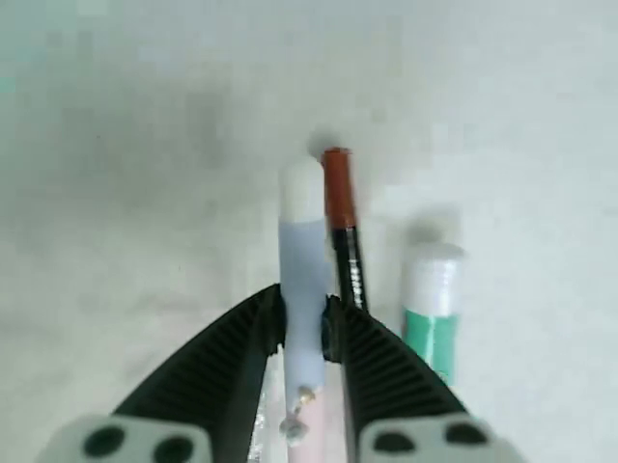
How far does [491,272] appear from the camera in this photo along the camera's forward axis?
0.16 metres

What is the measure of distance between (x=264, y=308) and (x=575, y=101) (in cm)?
12.0

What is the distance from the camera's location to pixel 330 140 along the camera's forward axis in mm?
141

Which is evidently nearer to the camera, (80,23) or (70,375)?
(80,23)

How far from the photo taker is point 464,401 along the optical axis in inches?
7.31

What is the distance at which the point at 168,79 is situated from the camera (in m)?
0.13

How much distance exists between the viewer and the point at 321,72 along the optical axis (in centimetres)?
13.2

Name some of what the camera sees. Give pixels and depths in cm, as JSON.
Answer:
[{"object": "red-tipped pencil", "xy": [336, 192], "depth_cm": 14.0}, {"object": "pale-blue pen", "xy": [301, 241], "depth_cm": 12.3}]

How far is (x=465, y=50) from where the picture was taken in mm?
133

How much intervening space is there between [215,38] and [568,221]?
0.444 ft

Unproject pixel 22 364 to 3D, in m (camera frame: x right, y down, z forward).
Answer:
(-0.109, 0.049, 0.160)

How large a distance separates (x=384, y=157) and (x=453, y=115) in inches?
1.00

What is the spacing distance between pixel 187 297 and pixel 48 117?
0.237 ft

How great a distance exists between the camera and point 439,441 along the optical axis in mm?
71

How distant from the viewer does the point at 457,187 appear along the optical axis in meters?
0.15

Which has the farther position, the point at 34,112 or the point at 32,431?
the point at 32,431

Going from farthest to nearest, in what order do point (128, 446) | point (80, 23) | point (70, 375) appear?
1. point (70, 375)
2. point (80, 23)
3. point (128, 446)

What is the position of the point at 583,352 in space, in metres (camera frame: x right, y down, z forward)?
(0.111, 0.050, 0.182)
